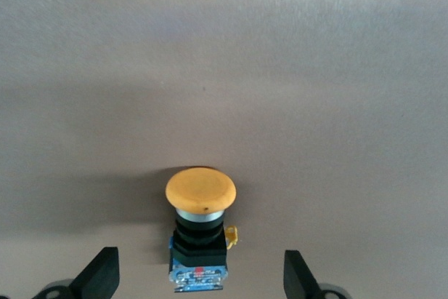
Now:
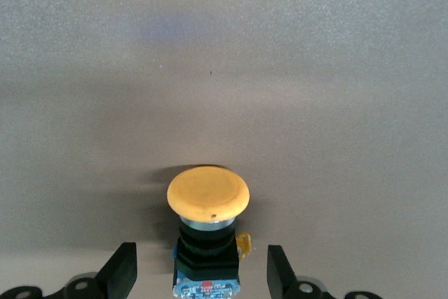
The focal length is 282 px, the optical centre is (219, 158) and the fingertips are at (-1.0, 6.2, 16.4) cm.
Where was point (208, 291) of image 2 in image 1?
[200, 276]
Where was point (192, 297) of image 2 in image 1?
[186, 282]
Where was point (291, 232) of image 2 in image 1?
[272, 225]
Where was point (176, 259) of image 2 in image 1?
[172, 248]
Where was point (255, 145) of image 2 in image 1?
[243, 149]
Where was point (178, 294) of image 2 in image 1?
[174, 279]
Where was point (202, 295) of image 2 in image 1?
[194, 280]
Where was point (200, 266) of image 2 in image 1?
[193, 254]
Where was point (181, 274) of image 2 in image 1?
[176, 261]
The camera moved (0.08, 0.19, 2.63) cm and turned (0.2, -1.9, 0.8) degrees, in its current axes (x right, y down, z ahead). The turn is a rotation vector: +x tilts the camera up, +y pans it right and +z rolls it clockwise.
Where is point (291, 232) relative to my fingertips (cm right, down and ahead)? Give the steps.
Same point in image 1: (272, 225)
Lens distortion: small
Without the rotation = (272, 225) rotated by (-0.2, 1.9, -0.8) degrees = (283, 226)
Parallax in x = 283 - 291 = -8 px, too small to triangulate
Depth ~ 17.6 cm
Right of the camera = (x - centre x) * depth / focal length = (291 - 219) * 17.6 / 282 = 4.5 cm
Down from the camera = (y - centre y) * depth / focal length = (232 - 158) * 17.6 / 282 = 4.6 cm
From the fingertips = (right, down, depth) - fingertips = (4.5, 4.6, 17.6) - (-1.0, 6.2, 16.4) = (5.5, -1.6, 1.2) cm
Between the fingers? no
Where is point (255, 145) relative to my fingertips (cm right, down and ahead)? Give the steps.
Same point in image 1: (243, 149)
Lens distortion: small
Without the rotation = (243, 149) rotated by (-0.2, 1.9, -0.8) degrees = (252, 150)
Parallax in y = 150 - 145 = 5 px, too small to triangulate
Depth ~ 14.7 cm
Right of the camera = (x - centre x) * depth / focal length = (255 - 219) * 14.7 / 282 = 1.9 cm
Down from the camera = (y - centre y) * depth / focal length = (145 - 158) * 14.7 / 282 = -0.7 cm
From the fingertips = (right, down, depth) - fingertips = (1.9, -0.7, 14.7) - (-1.0, 6.2, 16.4) = (2.9, -6.9, -1.7) cm
Between the fingers? no
